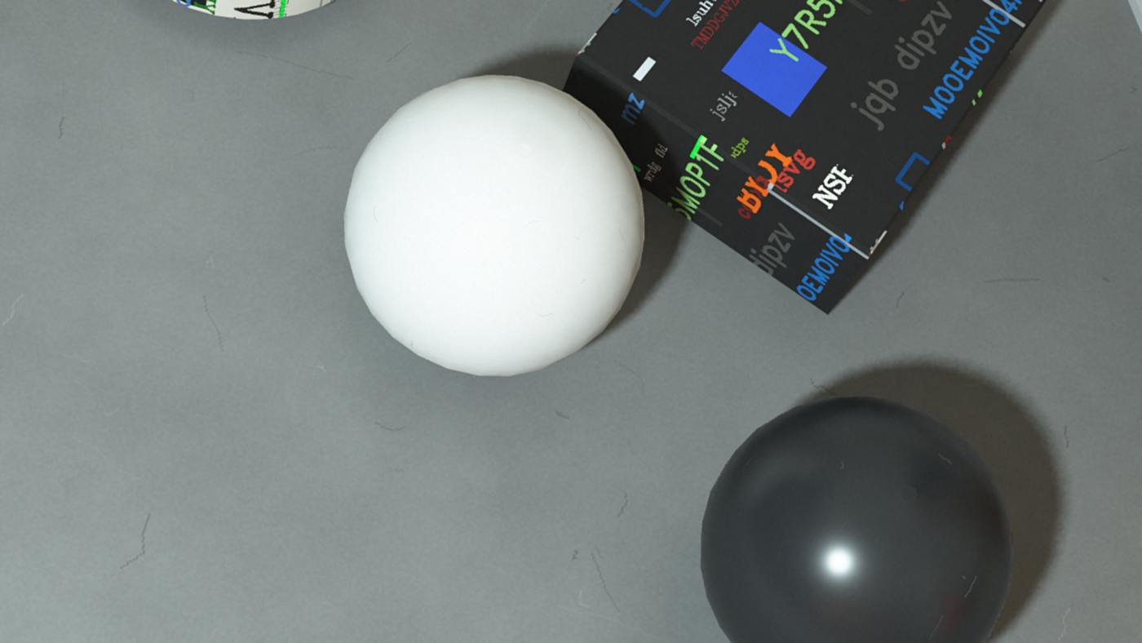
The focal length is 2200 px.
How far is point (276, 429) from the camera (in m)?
0.421
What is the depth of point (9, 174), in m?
0.432
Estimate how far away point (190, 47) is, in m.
0.453
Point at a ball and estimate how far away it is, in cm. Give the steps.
Pixel: (494, 225)
Edges: (344, 225), (644, 225)
Size in pixels = 644 - 344 = 300 px
Physical size ≈ 5.5 cm
Depth = focal length · physical size / size in pixels = 2200 · 5.5 / 300 = 40.3 cm
